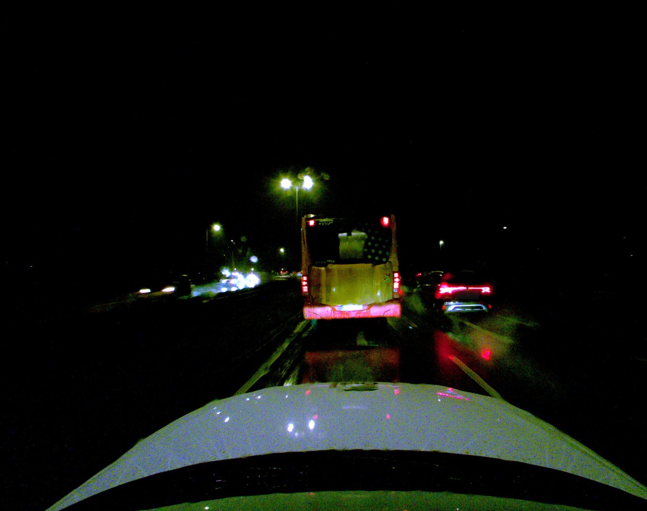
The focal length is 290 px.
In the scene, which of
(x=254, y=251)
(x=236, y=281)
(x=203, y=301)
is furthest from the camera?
(x=254, y=251)

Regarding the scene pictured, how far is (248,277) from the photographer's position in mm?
51534

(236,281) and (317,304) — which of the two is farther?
(236,281)

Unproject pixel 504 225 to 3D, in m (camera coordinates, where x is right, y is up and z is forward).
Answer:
(18.78, 3.16, 29.35)

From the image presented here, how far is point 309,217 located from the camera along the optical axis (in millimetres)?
7395

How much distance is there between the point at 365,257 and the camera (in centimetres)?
722

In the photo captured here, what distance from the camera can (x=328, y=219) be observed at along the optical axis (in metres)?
7.37

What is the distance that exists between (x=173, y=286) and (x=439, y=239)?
1684 cm

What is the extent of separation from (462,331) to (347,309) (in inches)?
111

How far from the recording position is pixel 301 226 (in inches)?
292

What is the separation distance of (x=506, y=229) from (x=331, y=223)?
28.6 metres

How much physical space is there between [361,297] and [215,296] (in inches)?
192

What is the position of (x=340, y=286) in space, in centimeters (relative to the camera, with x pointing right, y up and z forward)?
(41, -76, 720)

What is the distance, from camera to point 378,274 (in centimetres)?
718

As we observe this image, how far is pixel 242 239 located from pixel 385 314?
60.9 m

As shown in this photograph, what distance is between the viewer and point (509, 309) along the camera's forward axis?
15.0 ft

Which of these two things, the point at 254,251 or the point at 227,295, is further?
the point at 254,251

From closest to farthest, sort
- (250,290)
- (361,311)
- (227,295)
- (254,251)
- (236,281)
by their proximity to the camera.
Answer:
(361,311), (227,295), (250,290), (236,281), (254,251)

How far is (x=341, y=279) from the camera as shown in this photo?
7225mm

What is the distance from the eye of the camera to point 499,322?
462 cm

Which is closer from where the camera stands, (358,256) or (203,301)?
(358,256)

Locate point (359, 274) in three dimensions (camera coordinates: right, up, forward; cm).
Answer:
(89, -46, 721)

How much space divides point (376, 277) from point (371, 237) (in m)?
0.96
